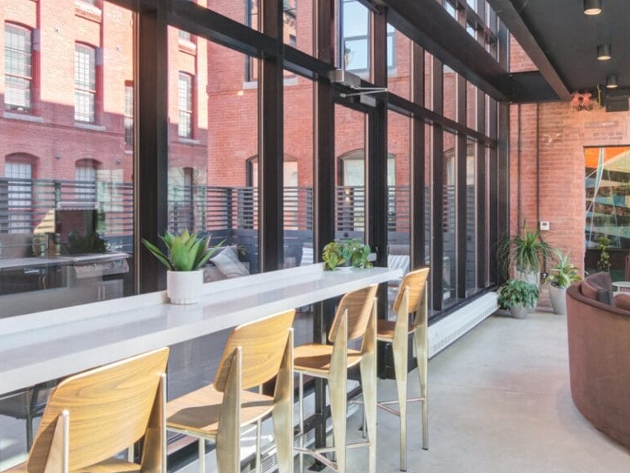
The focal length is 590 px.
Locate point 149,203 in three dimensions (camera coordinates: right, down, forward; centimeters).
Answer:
(-68, -15, 258)

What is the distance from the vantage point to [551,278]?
25.2ft

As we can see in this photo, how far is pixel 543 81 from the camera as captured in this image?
7619mm

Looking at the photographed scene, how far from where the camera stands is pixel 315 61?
374cm

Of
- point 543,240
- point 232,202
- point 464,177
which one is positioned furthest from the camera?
point 543,240

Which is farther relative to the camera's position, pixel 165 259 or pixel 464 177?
pixel 464 177

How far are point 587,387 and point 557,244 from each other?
470 cm

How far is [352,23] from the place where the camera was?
433cm

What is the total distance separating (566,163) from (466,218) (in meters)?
2.29

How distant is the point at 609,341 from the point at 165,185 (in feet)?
8.80

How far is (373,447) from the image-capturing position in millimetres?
2866

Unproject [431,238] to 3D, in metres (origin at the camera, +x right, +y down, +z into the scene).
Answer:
(1.18, 0.01, 5.76)

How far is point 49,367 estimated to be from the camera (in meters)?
1.60

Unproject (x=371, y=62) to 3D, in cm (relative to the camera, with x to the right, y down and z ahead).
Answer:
(45, -136, 450)

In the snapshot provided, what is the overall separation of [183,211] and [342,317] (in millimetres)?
918

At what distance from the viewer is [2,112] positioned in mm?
2473

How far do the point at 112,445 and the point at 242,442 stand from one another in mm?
1757

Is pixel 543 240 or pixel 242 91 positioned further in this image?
pixel 543 240

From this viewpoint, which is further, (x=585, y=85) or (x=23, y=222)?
(x=585, y=85)

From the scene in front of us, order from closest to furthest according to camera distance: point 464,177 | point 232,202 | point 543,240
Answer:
point 232,202
point 464,177
point 543,240

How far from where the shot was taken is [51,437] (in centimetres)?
143

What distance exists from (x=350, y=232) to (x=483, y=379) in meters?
1.74

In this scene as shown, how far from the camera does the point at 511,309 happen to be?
299 inches
